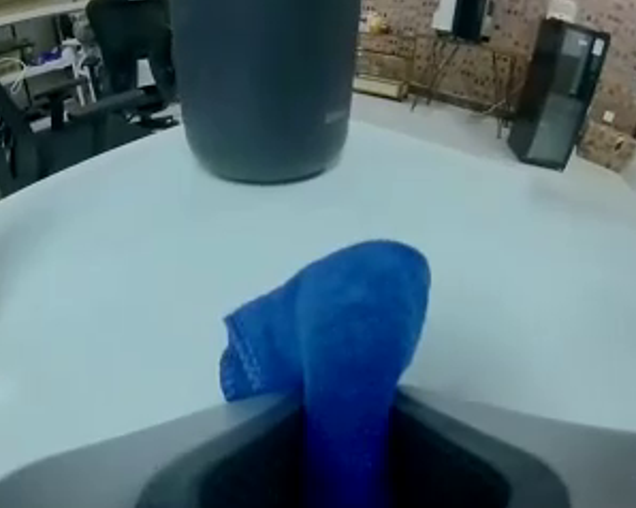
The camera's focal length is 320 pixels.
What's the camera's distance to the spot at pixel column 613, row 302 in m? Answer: Somewhere near 0.157 meters.
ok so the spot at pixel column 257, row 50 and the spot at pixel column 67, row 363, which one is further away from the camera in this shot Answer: Probably the spot at pixel column 257, row 50.
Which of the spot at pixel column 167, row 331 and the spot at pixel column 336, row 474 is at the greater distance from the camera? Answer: the spot at pixel column 167, row 331
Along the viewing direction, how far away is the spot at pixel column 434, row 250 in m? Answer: Roughly 0.187 meters.
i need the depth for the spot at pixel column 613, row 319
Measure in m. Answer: About 0.147 meters.
